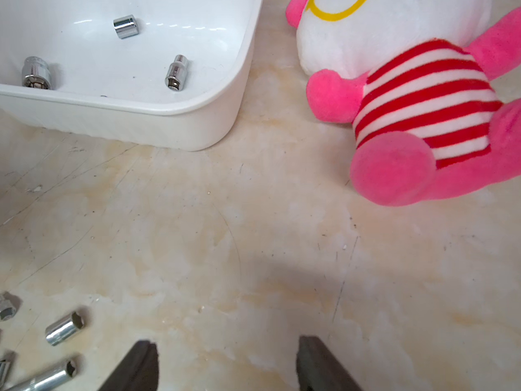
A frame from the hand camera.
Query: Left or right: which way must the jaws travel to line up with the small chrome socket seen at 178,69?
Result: left
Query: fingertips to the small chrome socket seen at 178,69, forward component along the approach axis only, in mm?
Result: 218
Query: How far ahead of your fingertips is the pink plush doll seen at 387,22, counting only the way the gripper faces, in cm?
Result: 13.4
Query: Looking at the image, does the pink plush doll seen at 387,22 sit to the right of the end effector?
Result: Yes
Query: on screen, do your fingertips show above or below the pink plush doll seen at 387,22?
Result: Below
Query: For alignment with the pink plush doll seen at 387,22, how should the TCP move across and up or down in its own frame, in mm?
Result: 99 to the right, then 104 up
